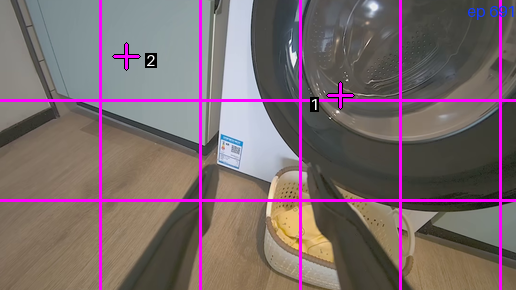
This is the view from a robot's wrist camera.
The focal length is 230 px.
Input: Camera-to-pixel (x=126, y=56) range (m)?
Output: 0.593 metres
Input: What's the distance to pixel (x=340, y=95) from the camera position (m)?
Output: 0.492 metres
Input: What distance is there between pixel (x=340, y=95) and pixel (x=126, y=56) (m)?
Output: 0.545 metres
